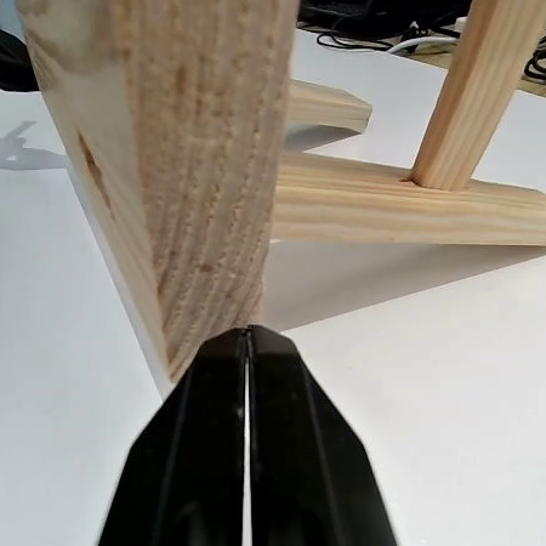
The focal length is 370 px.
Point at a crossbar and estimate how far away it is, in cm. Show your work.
Pixel: (477, 84)
Edge pixels: (446, 75), (508, 102)
Apparent span = sqrt((508 - 446)**2 + (102 - 75)**2) = 68 px
Physical span ~ 2.6 cm
Depth = focal length * physical span / apparent span = 370 * 2.6 / 68 = 14.1 cm
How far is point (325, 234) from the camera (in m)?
0.141
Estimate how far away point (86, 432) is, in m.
0.143
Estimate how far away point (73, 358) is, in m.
0.166
